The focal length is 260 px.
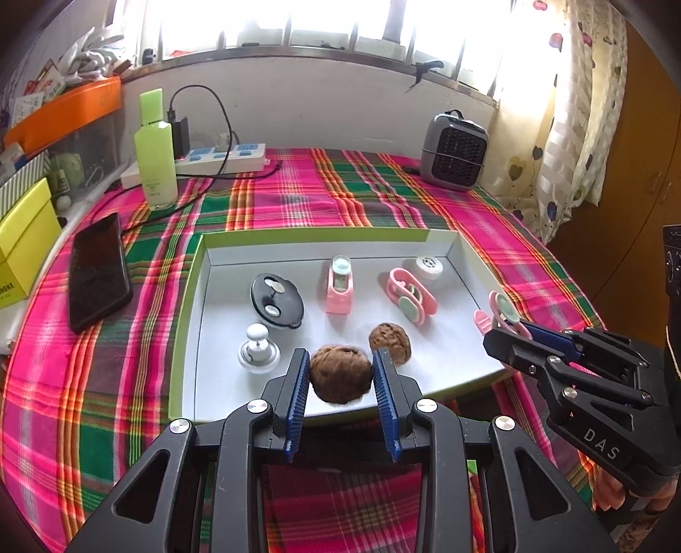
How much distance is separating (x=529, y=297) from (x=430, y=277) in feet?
0.461

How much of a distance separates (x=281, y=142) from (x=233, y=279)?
0.441 metres

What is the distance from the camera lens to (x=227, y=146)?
0.358 m

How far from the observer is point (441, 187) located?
42.4 centimetres

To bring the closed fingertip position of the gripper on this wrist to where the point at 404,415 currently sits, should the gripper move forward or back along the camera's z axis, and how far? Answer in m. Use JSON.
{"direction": "back", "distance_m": 0.056}

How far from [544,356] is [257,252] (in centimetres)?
21.7

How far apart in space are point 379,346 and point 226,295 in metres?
0.122

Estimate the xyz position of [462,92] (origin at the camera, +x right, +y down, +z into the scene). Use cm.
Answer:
(31.6, -51.0, 48.2)

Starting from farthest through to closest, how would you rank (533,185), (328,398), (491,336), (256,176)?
1. (533,185)
2. (256,176)
3. (491,336)
4. (328,398)

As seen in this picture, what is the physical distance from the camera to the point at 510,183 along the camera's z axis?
0.590 metres

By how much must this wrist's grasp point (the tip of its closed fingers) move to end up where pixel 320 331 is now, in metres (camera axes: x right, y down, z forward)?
(-0.014, -0.005, 0.053)

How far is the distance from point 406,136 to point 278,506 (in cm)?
70.3

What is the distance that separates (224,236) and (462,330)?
21.0cm

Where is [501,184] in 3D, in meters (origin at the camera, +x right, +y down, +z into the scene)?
(0.458, -0.297, 0.602)

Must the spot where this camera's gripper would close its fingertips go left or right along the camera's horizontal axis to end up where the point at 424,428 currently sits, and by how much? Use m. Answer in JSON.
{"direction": "right", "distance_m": 0.027}

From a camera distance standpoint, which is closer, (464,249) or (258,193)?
(464,249)

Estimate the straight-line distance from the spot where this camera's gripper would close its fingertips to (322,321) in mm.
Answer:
62

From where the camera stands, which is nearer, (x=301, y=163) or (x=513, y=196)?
(x=301, y=163)

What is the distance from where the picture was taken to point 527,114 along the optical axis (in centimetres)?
44.0

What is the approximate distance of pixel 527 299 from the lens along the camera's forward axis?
0.241 m

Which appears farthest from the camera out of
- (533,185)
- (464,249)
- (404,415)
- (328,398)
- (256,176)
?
(533,185)

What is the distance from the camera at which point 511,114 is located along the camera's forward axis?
0.480 meters

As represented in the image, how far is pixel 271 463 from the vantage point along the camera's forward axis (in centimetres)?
6.6

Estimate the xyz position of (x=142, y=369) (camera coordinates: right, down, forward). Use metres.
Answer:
(-0.138, 0.056, 0.139)

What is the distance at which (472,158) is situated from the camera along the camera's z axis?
14.68 inches

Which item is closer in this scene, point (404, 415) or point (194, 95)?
point (404, 415)

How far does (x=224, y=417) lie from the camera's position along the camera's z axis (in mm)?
131
